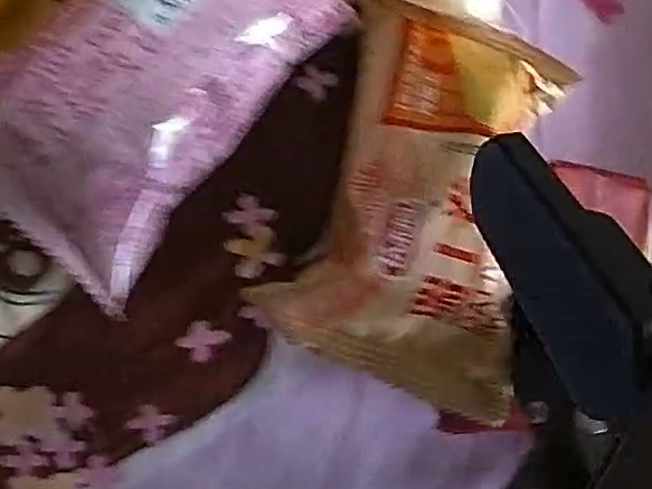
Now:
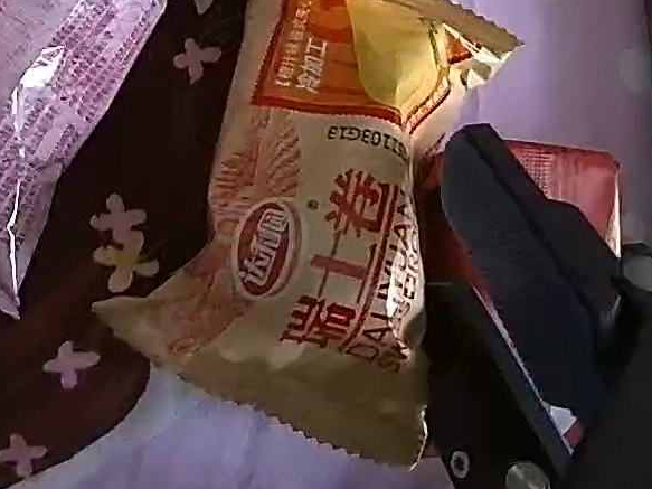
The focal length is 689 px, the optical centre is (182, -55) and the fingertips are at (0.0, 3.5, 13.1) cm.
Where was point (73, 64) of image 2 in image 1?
[213, 109]
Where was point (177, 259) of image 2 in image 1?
[298, 250]
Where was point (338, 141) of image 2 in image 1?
[452, 154]
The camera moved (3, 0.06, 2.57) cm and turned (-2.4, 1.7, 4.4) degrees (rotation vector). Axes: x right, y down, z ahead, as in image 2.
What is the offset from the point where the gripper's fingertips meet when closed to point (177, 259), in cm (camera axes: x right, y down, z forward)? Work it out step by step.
Match in image 1: (298, 250)
Lens distortion: too large to triangulate
Depth ≈ 13.4 cm
Right of the camera ≈ -0.1 cm
Down from the camera ≈ 6.6 cm
From the fingertips = (right, down, depth) - fingertips = (-0.1, 6.6, 13.4) - (0.0, 3.5, 13.1) = (-0.1, 3.1, 0.3) cm
Between the fingers? no
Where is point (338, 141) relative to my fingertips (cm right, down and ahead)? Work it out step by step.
Match in image 1: (452, 154)
Lens distortion: too large to triangulate
Depth ≈ 11.6 cm
Right of the camera ≈ 2.7 cm
Down from the camera ≈ 3.5 cm
From the fingertips = (right, down, depth) - fingertips = (2.7, 3.5, 11.6) - (0.0, 3.5, 13.1) = (2.7, 0.0, -1.5) cm
Between the fingers? maybe
